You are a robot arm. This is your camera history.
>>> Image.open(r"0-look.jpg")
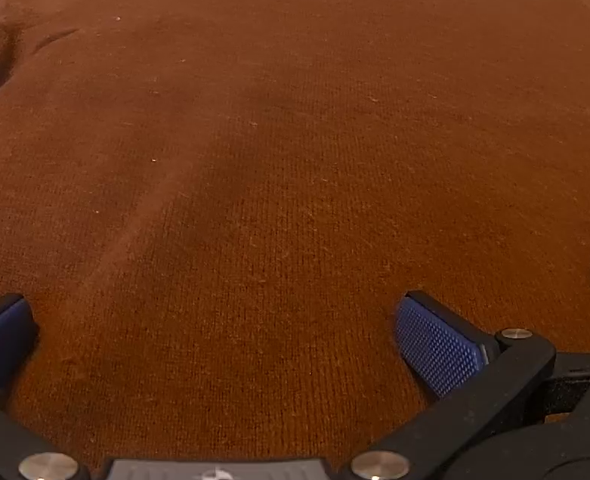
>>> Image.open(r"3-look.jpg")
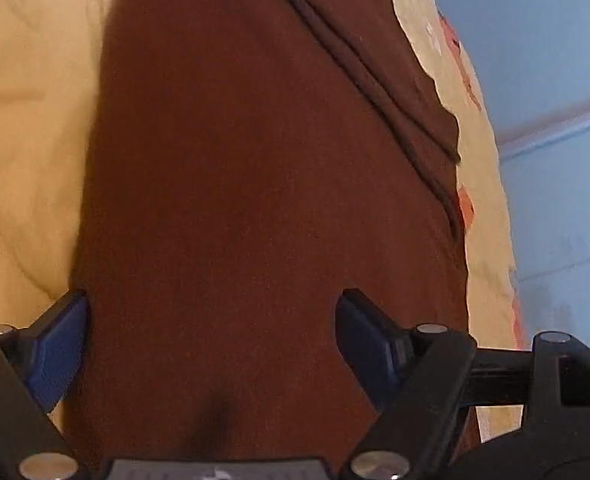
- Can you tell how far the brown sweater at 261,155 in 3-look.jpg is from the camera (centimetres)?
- 24.6 cm
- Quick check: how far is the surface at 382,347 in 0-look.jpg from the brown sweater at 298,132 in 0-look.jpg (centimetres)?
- 9.3 cm
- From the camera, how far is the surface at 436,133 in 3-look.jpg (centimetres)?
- 53.6 cm
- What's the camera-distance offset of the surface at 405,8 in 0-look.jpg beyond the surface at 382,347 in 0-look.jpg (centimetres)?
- 15.3 cm
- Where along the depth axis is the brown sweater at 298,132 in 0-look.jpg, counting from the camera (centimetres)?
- 20.6 cm
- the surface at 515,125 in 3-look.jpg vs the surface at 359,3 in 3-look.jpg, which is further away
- the surface at 515,125 in 3-look.jpg
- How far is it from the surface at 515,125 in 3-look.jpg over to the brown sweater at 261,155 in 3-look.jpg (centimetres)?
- 110.8 cm
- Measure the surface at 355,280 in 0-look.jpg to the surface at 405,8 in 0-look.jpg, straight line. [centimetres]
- 20.3 cm
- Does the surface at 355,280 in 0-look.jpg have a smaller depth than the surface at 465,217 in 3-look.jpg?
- yes
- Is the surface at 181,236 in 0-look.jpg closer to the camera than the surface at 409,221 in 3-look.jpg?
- yes
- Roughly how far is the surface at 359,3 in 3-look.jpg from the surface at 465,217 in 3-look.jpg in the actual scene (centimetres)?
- 26.0 cm
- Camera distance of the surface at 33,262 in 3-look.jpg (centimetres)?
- 13.8 cm
